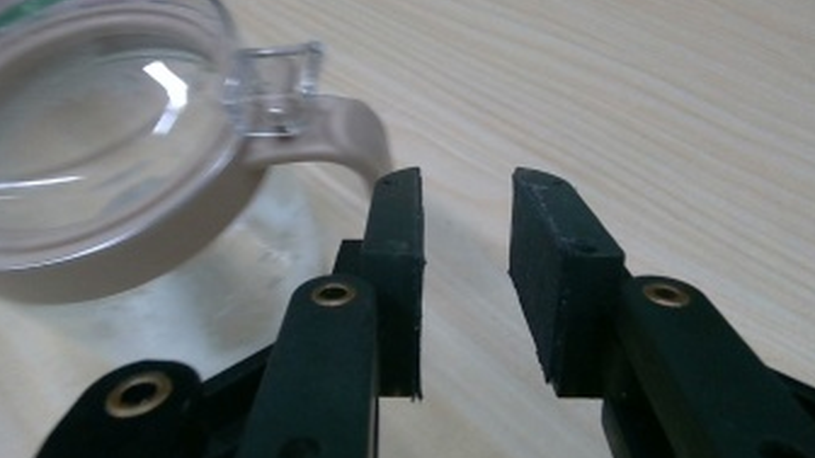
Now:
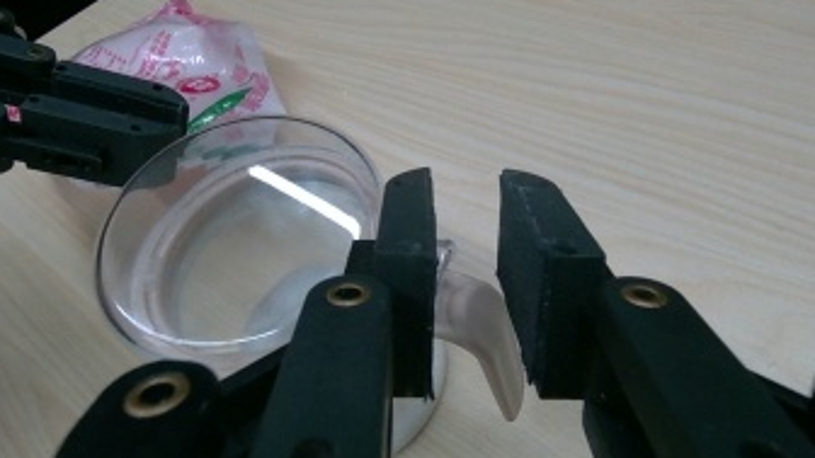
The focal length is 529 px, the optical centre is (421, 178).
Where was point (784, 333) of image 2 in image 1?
hidden
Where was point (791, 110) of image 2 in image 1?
[720, 96]
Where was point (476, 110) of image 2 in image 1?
[391, 43]
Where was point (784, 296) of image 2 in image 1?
hidden
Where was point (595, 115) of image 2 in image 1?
[516, 68]
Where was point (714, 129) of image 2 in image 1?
[636, 103]
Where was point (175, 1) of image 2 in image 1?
out of view
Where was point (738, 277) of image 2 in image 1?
hidden
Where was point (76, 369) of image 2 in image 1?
out of view
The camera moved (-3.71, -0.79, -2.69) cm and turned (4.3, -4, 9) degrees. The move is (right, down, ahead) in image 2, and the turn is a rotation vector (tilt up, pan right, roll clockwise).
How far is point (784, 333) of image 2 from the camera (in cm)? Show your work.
Match in image 1: hidden, so can't triangulate
Depth ≈ 19.7 cm
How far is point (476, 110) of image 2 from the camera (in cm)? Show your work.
Match in image 1: (391, 43)
Lens distortion: small
Without the rotation = (391, 43) rotated by (-4.3, 4, -9) degrees = (411, 88)
Parallax in x = 411 - 476 = -65 px
Pixels from centre = 411 - 421 = -10 px
Depth = (focal length * move right - pixels from centre * move ahead) / parallax = (529 * (-3.71) - (-10) * (-2.69)) / (-65) = (-1962.59 - 26.9) / (-65) = -1989.49 / (-65) = 30.6 cm
